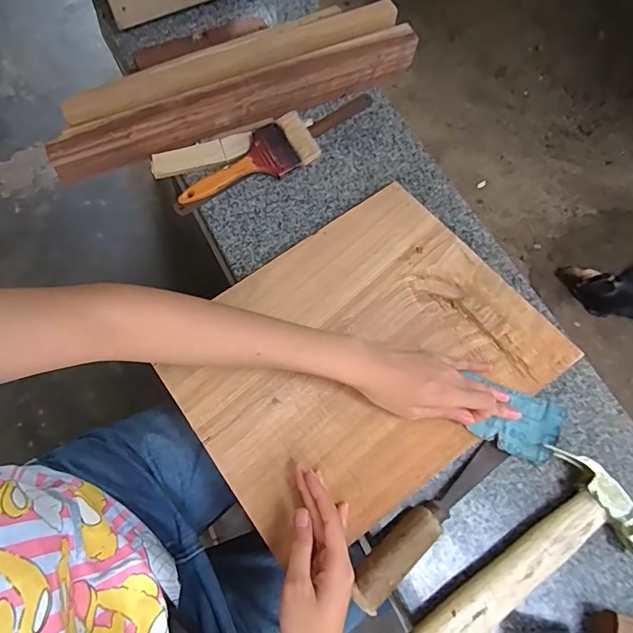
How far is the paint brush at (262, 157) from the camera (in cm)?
60.3
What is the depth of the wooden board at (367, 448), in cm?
51.3
